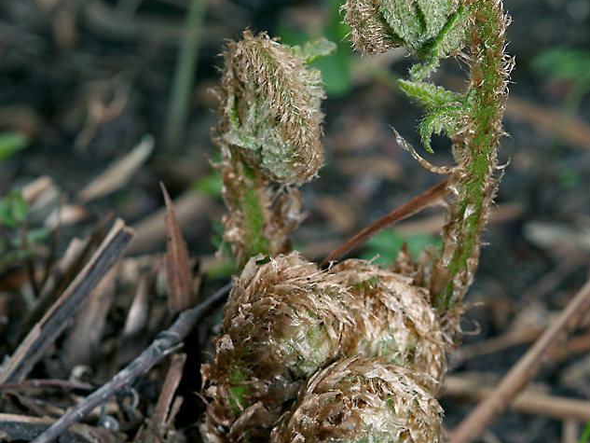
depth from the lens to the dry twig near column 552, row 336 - 25.3 cm
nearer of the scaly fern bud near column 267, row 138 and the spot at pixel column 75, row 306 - the scaly fern bud near column 267, row 138
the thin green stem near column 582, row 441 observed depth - 21.8 cm
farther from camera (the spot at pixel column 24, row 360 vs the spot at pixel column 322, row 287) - the spot at pixel column 24, row 360
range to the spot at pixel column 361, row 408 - 17.8 cm
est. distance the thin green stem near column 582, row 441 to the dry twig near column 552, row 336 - 4.1 cm
